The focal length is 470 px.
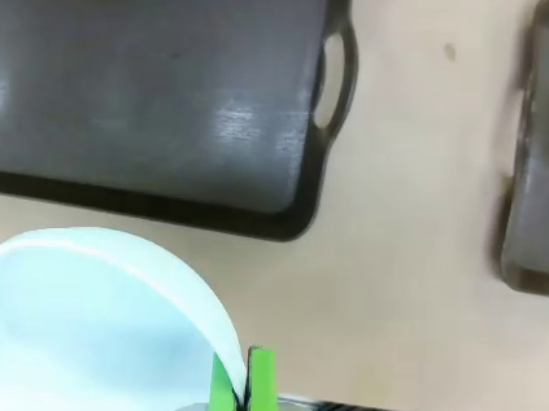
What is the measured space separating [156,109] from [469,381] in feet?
1.362

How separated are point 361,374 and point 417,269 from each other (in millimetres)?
120

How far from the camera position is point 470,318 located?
1.430 ft

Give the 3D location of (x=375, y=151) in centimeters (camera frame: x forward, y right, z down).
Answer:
(41.6, 9.1, -4.9)

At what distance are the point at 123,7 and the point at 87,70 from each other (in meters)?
0.069

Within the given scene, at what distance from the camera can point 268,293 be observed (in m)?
0.437

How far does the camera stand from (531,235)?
41.9 centimetres

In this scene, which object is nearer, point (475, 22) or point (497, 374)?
point (475, 22)

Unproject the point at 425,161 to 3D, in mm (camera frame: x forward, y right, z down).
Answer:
(415, 137, -42)

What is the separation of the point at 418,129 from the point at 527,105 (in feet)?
0.382

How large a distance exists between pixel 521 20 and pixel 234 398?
1.447ft

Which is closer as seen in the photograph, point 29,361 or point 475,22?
point 29,361

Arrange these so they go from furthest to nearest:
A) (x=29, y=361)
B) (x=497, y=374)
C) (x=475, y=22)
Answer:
(x=497, y=374) > (x=475, y=22) > (x=29, y=361)

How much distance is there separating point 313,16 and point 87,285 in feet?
1.082

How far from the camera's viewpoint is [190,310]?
0.119 meters

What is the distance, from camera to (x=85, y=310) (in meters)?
0.153

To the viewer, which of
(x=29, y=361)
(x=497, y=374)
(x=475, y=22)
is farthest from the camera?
(x=497, y=374)

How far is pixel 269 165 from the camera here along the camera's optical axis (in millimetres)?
415

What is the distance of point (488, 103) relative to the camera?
406mm

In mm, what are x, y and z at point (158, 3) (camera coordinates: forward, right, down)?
(394, -101, -186)

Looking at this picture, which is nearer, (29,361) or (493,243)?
(29,361)

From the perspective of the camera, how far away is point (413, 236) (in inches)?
16.76

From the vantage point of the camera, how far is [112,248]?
12.3cm
